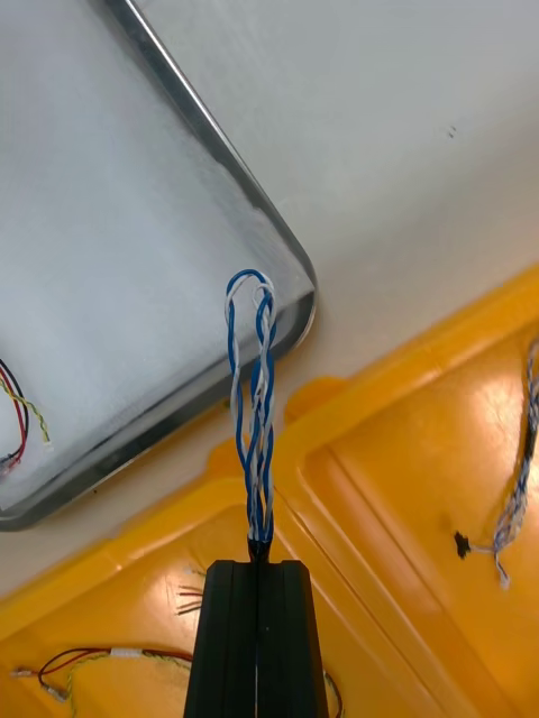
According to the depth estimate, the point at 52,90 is 22.6 centimetres from the camera.
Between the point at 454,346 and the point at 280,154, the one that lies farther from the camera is the point at 280,154.
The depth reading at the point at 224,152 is 20.6 centimetres.
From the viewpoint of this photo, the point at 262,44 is 21.8 centimetres away.
